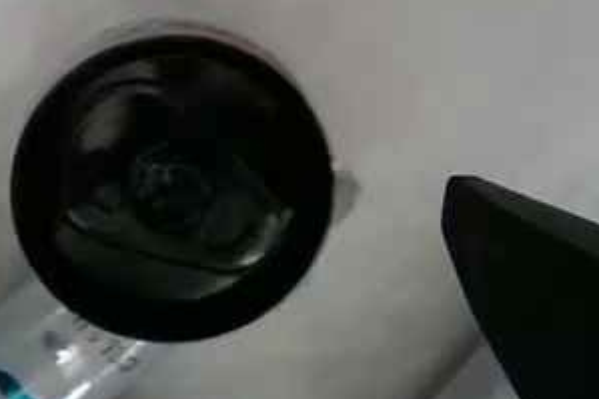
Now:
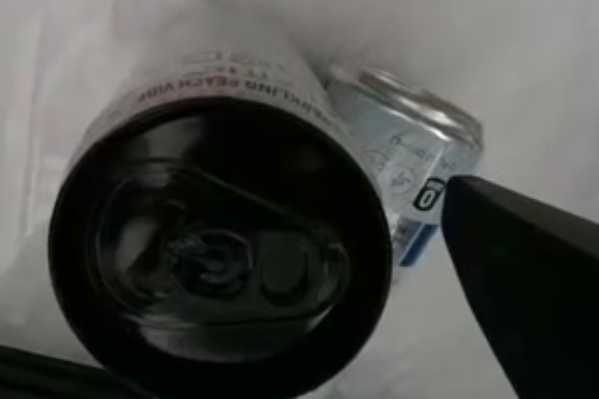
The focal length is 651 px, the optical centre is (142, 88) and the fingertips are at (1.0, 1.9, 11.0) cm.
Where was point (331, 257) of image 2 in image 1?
[269, 229]
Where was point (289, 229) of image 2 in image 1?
[247, 191]
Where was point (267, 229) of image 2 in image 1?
[228, 184]
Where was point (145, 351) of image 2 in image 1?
[61, 259]
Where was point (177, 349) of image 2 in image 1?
[90, 266]
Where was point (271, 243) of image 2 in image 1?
[226, 198]
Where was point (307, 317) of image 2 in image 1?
[224, 275]
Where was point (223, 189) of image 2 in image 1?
[209, 135]
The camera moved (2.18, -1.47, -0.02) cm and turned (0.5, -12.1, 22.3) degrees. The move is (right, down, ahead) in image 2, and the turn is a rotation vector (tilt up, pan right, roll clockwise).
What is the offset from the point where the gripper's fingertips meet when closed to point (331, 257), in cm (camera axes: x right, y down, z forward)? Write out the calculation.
Match in image 1: (269, 229)
Lens distortion: small
With the camera's turn undone = (269, 229) rotated by (-0.5, 12.1, -22.3) degrees = (467, 155)
Parallax in x = 467 - 331 = 136 px
Pixels from centre = 467 - 142 = 325 px
Depth = (focal length * move right - pixels from centre * move ahead) / parallax = (651 * 2.18 - 325 * (-0.02)) / 136 = (1419.18 - (-6.5)) / 136 = 1425.68 / 136 = 10.5 cm
Right of the camera = (x - centre x) * depth / focal length = (331 - 142) * 10.5 / 651 = 3.0 cm
Down from the camera = (y - centre y) * depth / focal length = (257 - 88) * 10.5 / 651 = 2.7 cm
Offset = (right, down, depth) - fingertips = (3.0, 2.7, 10.5) - (1.0, 1.9, 11.0) = (2.0, 0.8, -0.5) cm
Between the fingers? maybe
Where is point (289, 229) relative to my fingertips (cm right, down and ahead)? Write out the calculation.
Match in image 1: (247, 191)
Lens distortion: small
With the camera's turn undone = (247, 191) rotated by (-0.5, 12.1, -22.3) degrees = (428, 125)
Parallax in x = 428 - 289 = 139 px
Pixels from centre = 428 - 142 = 286 px
Depth = (focal length * move right - pixels from centre * move ahead) / parallax = (651 * 2.18 - 286 * (-0.02)) / 139 = (1419.18 - (-5.72)) / 139 = 1424.9 / 139 = 10.3 cm
Right of the camera = (x - centre x) * depth / focal length = (289 - 142) * 10.3 / 651 = 2.3 cm
Down from the camera = (y - centre y) * depth / focal length = (229 - 88) * 10.3 / 651 = 2.2 cm
Offset = (right, down, depth) - fingertips = (2.3, 2.2, 10.3) - (1.0, 1.9, 11.0) = (1.3, 0.3, -0.7) cm
Between the fingers? yes
